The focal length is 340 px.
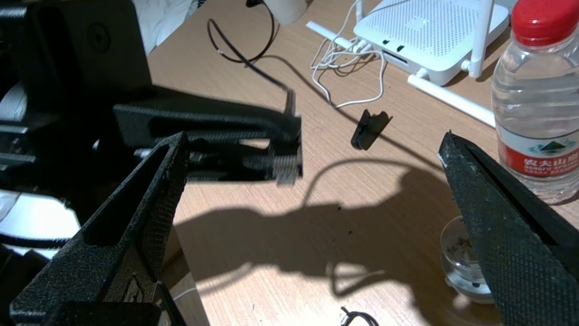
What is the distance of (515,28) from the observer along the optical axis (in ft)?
0.680

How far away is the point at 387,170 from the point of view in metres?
0.417

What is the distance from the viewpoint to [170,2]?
5.028 feet

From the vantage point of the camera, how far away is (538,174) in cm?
28.1

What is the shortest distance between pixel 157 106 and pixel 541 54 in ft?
0.760

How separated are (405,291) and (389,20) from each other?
38.5 centimetres

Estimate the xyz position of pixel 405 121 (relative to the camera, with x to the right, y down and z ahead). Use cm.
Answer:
(15.0, -5.4, 44.2)

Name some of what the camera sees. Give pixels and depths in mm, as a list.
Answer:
- white router (429, 26): 464 mm

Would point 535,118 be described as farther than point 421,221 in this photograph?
No

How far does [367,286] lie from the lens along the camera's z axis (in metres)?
0.359

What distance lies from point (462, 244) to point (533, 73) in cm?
13.9

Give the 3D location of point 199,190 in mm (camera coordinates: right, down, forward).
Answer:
(-150, 46, 569)

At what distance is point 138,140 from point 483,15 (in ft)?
1.367

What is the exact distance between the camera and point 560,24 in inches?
7.55

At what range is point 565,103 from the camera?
0.745 feet

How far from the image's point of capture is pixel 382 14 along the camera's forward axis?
526mm

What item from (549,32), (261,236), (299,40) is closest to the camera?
(549,32)

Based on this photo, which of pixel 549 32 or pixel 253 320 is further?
pixel 253 320
